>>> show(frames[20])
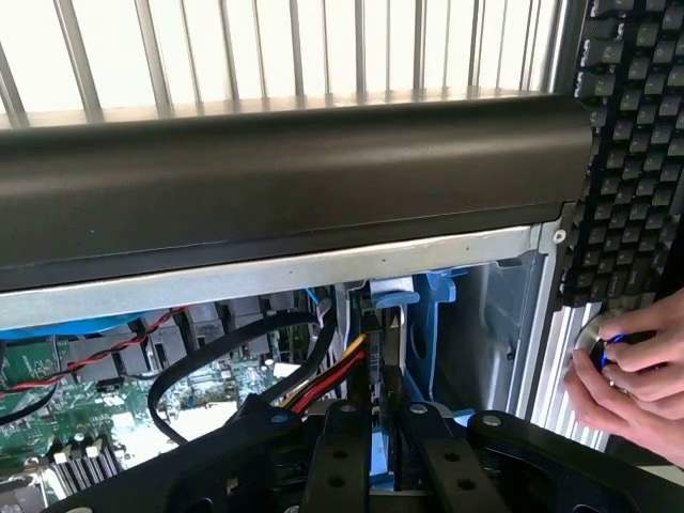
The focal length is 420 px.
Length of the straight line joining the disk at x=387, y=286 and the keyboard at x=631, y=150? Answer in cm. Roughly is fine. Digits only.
25
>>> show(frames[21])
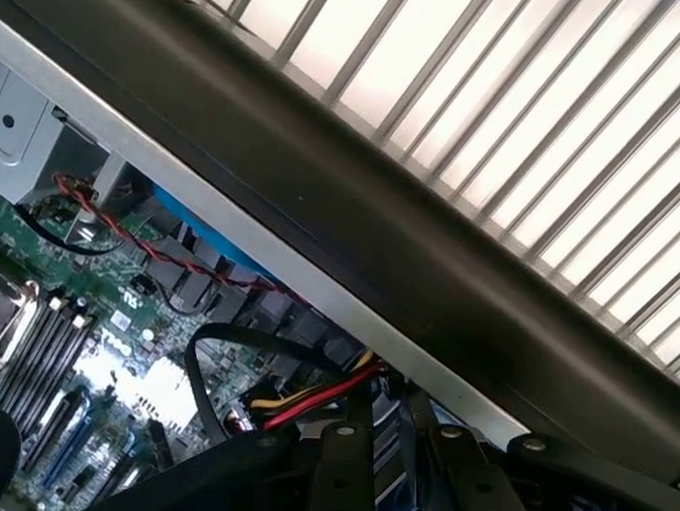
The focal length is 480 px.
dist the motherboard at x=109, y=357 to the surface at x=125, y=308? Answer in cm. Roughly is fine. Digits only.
4
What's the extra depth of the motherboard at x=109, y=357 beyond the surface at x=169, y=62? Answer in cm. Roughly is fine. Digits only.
22
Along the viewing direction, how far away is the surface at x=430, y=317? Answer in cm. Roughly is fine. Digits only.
14
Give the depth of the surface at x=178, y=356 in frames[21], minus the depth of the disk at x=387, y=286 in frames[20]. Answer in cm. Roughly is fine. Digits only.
20
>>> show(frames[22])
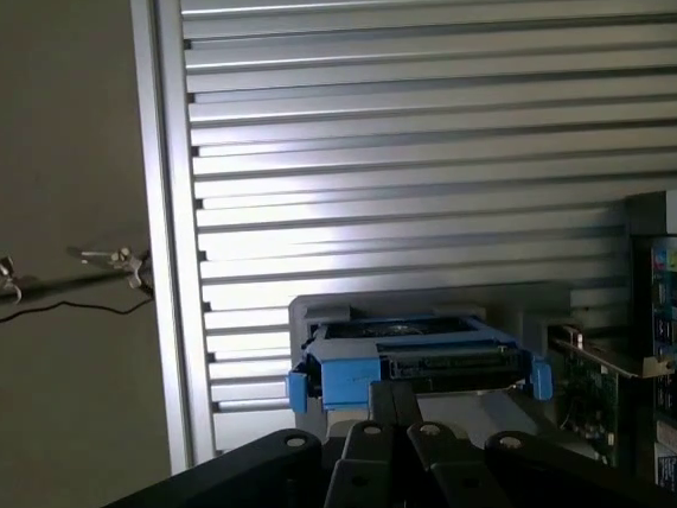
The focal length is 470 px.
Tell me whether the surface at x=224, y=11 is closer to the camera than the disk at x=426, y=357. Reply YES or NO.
NO
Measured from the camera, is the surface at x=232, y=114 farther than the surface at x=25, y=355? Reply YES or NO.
NO
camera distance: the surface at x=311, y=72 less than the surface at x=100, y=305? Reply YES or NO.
YES
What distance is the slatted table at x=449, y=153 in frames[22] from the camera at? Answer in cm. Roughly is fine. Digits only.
36
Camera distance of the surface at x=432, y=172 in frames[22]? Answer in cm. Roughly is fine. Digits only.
36
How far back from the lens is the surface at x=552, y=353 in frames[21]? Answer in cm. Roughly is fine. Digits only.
14
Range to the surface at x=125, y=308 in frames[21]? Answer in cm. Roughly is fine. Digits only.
35
